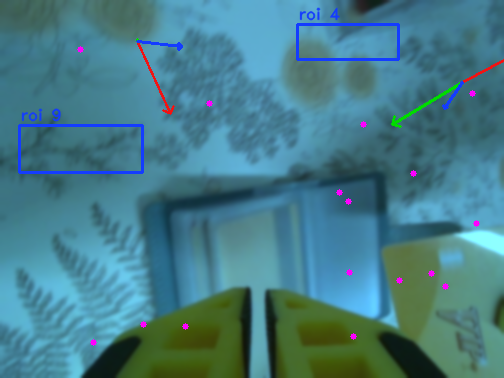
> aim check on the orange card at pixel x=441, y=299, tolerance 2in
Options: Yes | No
No
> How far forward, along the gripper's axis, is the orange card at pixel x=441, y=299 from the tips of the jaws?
1.2in
